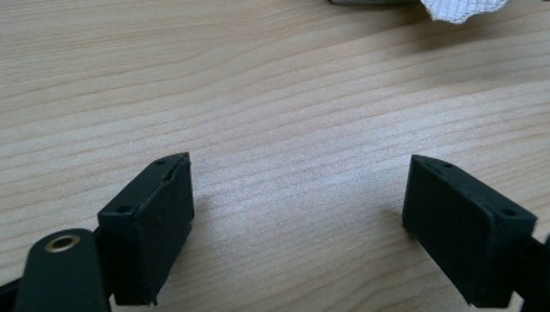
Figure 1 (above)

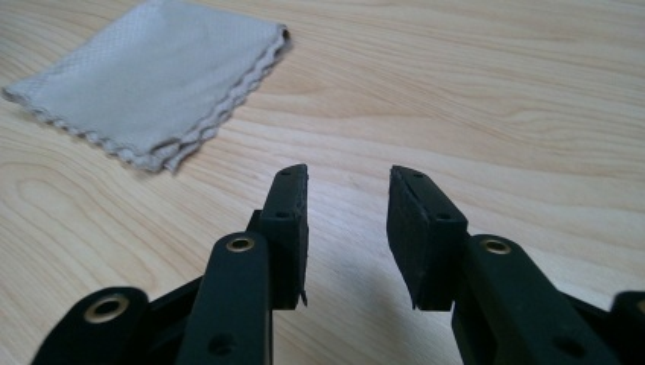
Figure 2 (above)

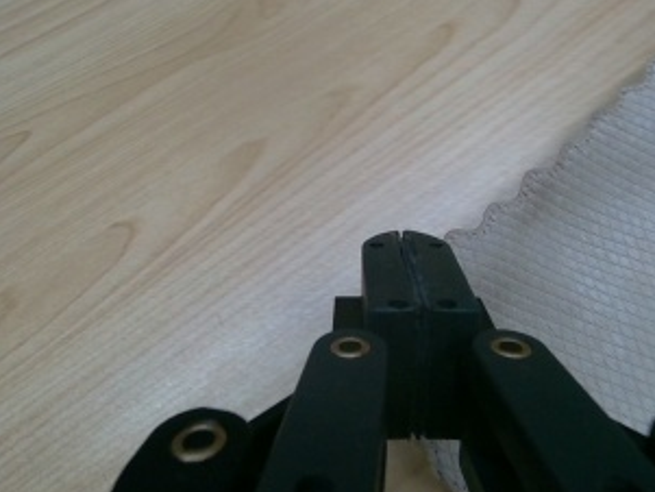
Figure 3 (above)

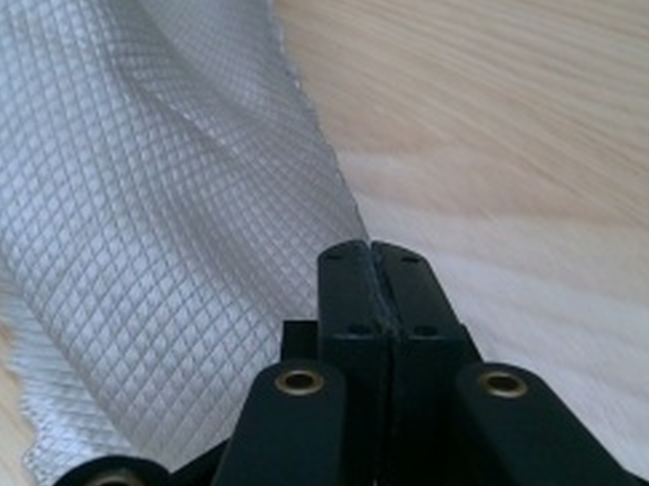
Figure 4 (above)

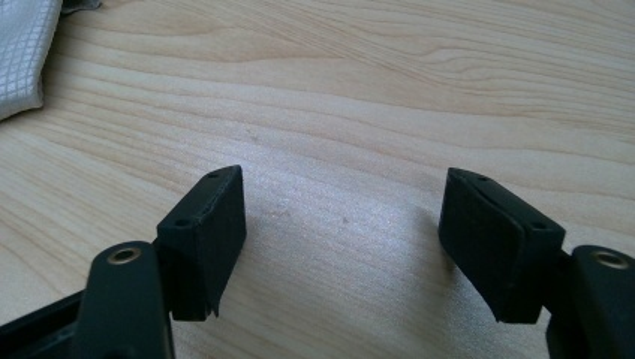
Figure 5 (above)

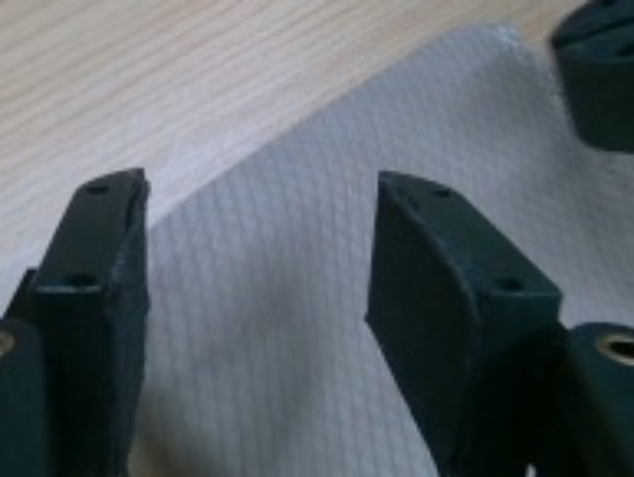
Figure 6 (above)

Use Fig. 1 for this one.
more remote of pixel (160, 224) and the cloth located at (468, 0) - The cloth located at (468, 0).
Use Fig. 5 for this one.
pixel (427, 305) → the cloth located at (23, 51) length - 17.8 centimeters.
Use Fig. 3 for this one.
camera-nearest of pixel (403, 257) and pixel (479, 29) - Pixel (403, 257).
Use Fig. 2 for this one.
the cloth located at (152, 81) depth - 20.5 centimeters.
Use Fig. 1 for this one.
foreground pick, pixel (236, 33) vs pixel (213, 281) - Pixel (213, 281).
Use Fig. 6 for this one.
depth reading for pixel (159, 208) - 14.3 centimeters.
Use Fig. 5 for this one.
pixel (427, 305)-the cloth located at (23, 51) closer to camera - Pixel (427, 305).
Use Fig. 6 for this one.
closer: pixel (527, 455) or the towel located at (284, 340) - Pixel (527, 455).
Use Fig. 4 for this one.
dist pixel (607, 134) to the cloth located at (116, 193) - 13.2 centimeters.
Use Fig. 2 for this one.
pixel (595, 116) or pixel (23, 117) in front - Pixel (595, 116).
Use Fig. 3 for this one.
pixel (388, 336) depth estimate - 7.9 centimeters.
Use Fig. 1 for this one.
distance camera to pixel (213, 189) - 10.8 centimeters.
